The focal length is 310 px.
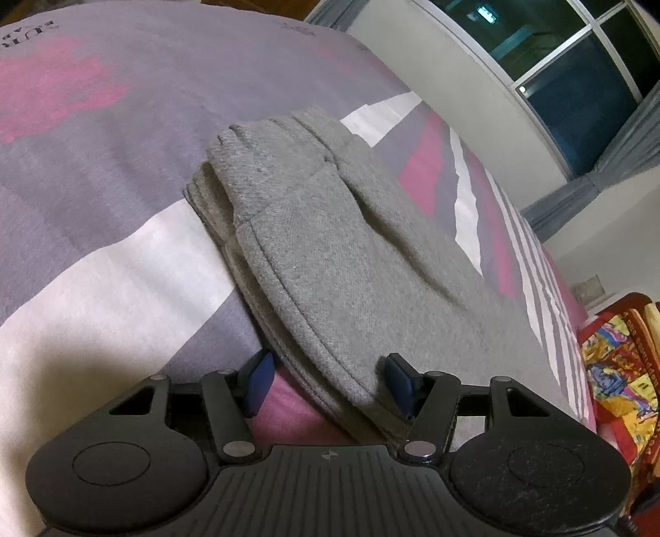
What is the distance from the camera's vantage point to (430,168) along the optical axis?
43.6cm

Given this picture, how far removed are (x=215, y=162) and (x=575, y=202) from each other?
2.223m

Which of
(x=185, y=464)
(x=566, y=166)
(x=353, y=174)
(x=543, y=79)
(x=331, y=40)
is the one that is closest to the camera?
(x=185, y=464)

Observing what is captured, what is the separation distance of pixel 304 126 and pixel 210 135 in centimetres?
6.3

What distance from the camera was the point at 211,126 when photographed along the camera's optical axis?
17.3 centimetres

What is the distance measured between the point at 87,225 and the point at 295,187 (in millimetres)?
104

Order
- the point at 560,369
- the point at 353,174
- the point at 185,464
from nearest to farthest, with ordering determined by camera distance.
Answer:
the point at 185,464 → the point at 353,174 → the point at 560,369

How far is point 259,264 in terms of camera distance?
0.126m

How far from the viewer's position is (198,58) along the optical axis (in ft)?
0.655

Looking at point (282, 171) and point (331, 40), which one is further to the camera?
point (331, 40)

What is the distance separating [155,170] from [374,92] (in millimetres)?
505

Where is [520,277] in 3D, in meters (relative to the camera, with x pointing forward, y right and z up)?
(0.499, 0.352, 0.018)

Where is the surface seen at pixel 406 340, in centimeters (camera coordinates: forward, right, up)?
(16.3, 4.1, -2.9)

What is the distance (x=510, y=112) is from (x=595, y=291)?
3.889 feet

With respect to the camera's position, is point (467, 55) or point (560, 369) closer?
point (560, 369)

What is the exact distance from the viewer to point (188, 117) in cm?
16.3

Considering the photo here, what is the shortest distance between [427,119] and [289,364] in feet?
2.708

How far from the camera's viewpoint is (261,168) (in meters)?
0.141

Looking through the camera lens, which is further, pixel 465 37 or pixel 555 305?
pixel 465 37

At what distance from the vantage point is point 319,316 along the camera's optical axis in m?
0.133

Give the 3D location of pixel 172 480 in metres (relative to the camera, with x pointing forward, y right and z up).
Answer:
(0.046, -0.031, -0.038)

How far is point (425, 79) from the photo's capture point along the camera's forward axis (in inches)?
57.32

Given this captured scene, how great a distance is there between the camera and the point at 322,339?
129mm
